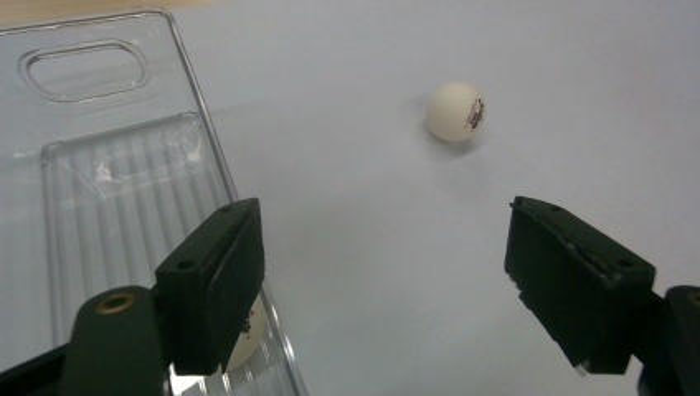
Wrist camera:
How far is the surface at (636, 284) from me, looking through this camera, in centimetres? Roughly 6.4 centimetres
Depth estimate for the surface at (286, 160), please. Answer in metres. Roughly 0.232 metres
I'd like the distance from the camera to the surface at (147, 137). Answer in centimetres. Roughly 22.7 centimetres
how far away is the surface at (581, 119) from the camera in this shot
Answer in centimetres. Roughly 28.3 centimetres
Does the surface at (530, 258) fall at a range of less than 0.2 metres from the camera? Yes
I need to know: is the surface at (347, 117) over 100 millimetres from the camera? Yes
